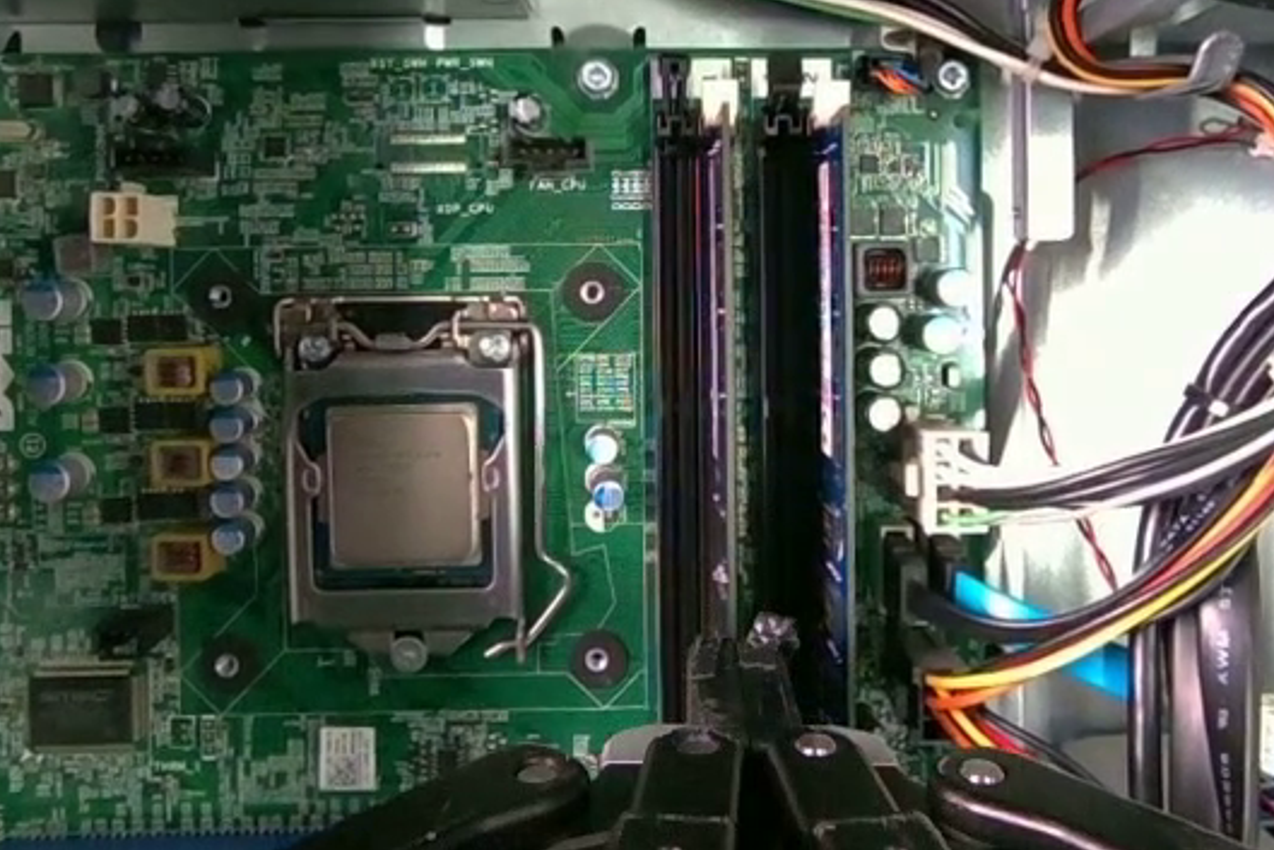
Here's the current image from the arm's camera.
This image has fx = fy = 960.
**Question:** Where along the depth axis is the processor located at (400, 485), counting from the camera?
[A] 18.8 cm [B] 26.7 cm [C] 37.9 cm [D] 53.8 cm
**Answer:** A

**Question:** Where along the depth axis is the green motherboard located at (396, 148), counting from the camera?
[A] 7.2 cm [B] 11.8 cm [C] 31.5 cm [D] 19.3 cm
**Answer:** D

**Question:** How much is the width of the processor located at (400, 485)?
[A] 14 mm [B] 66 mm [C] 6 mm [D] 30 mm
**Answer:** D

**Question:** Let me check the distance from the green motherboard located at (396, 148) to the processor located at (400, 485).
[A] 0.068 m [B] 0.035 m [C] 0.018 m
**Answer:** A

